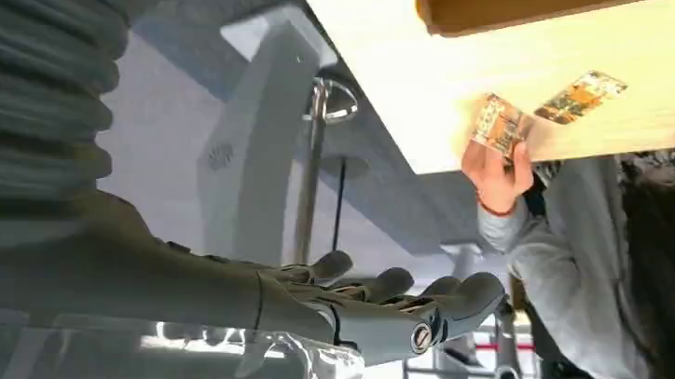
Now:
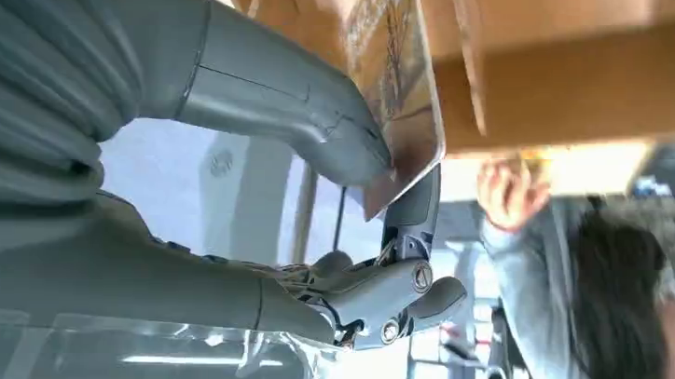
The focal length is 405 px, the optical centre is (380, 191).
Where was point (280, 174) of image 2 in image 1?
[282, 168]
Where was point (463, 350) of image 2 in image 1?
[464, 355]
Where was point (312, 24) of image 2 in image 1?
out of view
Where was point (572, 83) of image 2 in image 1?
out of view
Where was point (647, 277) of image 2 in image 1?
out of view
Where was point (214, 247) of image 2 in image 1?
[216, 244]
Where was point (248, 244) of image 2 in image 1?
[252, 241]
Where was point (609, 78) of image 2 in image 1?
out of view
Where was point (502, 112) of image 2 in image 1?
out of view
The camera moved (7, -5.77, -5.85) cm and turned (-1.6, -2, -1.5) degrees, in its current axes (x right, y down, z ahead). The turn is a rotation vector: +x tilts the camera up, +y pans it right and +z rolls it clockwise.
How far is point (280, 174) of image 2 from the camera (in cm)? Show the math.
Same point in image 1: (282, 168)
Lens distortion: small
Corrected for the turn = (282, 168) rotated by (1.6, 2, 1.5) degrees = (297, 154)
Parallax in y = 154 - 174 = -20 px
Pixels from centre = 154 - 191 = -37 px
Depth = (focal length * move down - pixels from centre * move ahead) / parallax = (405 * (-5.77) - (-37) * (-5.85)) / (-20) = (-2336.85 - 216.45) / (-20) = -2553.3 / (-20) = 127.7 cm
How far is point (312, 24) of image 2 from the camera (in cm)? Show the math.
Same point in image 1: out of view, so can't triangulate
Depth: about 23.0 cm
